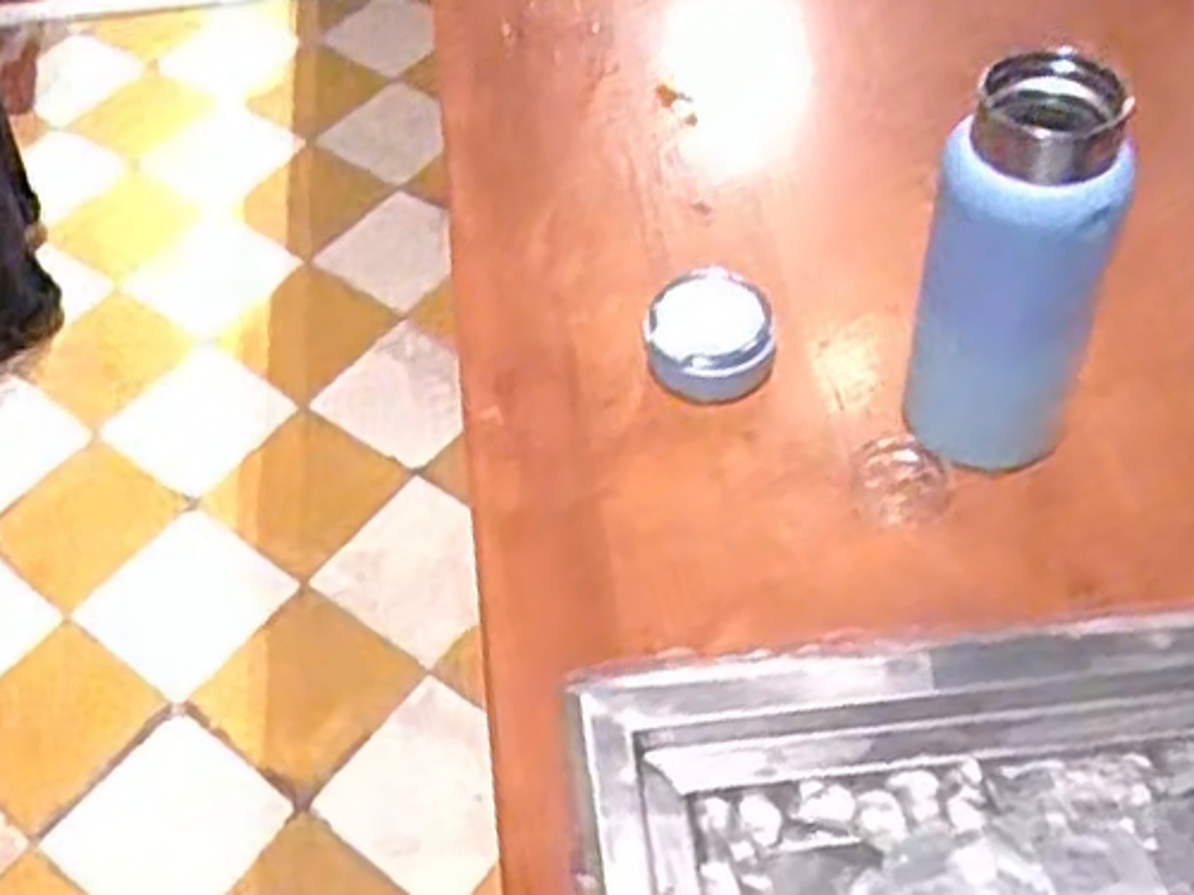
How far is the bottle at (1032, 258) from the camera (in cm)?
64.7
